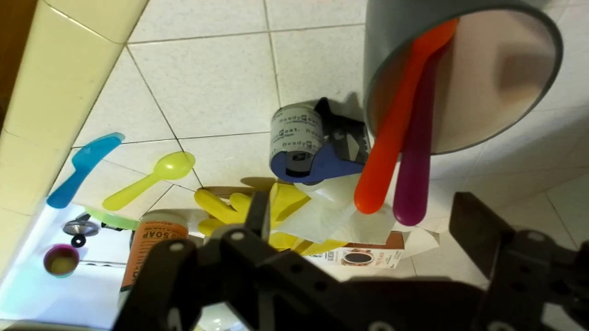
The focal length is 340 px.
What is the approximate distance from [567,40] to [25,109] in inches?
17.80

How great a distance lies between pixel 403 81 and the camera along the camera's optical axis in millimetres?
206

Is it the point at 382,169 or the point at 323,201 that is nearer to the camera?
the point at 382,169

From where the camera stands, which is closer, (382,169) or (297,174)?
(382,169)

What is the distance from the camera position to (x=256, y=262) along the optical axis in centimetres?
9.7

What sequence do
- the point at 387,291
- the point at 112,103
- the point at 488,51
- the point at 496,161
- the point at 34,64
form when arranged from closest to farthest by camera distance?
the point at 387,291
the point at 488,51
the point at 34,64
the point at 112,103
the point at 496,161

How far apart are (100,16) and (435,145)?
23.9 cm

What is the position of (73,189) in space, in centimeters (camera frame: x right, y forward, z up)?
(-25.8, 38.9, -2.6)

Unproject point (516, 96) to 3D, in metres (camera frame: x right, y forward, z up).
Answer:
(0.122, 0.188, 0.039)

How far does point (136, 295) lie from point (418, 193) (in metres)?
0.153

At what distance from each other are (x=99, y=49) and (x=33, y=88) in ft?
0.245

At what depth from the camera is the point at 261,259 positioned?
97 mm

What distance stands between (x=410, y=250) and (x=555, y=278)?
1.603 feet

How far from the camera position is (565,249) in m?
0.116

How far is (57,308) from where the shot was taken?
92.0 centimetres

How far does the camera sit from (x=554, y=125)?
35.0 centimetres

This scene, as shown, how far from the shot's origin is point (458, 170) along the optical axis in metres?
0.407

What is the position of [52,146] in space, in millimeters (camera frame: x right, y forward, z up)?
(-238, 328, 20)

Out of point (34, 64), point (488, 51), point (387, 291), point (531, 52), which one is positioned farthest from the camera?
point (34, 64)

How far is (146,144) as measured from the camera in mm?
341

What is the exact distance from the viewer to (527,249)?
105 mm

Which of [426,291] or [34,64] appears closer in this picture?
[426,291]

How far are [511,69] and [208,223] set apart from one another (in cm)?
36.0
